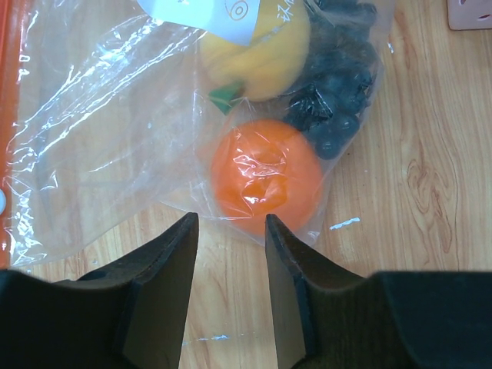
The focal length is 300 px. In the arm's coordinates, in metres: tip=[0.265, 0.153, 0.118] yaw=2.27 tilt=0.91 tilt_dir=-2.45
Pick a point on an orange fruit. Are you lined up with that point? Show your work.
Orange fruit: pixel (265, 174)
Spot straight below the gripper: (233, 214)
Offset right in the picture ≈ 0.021 m
Offset up in the picture ≈ 0.027 m
Picture right, in the arm's axes = (cos(yaw), sin(yaw)) = (cos(2.27), sin(2.27)) = (-0.644, 0.765)
Picture up, in the arm's axes = (-sin(yaw), cos(yaw)) = (-0.765, -0.644)
Move = offset right × picture right + offset up × picture up = 0.021 × (-0.644, 0.765) + 0.027 × (-0.765, -0.644) = (-0.034, -0.001) m
New position = tip + move = (0.265, 0.153) + (-0.034, -0.001) = (0.231, 0.152) m
Length of the move = √((-0.034)² + (-0.001)²) = 0.034 m
Lined up (within 0.02 m)? 0.034 ≥ 0.02, so no
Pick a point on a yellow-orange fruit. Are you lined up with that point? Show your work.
Yellow-orange fruit: pixel (257, 54)
Spot straight below the gripper: (233, 214)
Offset right in the picture ≈ 0.016 m
Offset up in the picture ≈ 0.105 m
Picture right, in the arm's axes = (cos(yaw), sin(yaw)) = (cos(2.27), sin(2.27)) = (-0.644, 0.765)
Picture up, in the arm's axes = (-sin(yaw), cos(yaw)) = (-0.765, -0.644)
Move = offset right × picture right + offset up × picture up = 0.016 × (-0.644, 0.765) + 0.105 × (-0.765, -0.644) = (-0.091, -0.055) m
New position = tip + move = (0.265, 0.153) + (-0.091, -0.055) = (0.174, 0.098) m
Length of the move = √((-0.091)² + (-0.055)²) = 0.106 m
Lined up (within 0.02 m)? 0.106 ≥ 0.02, so no
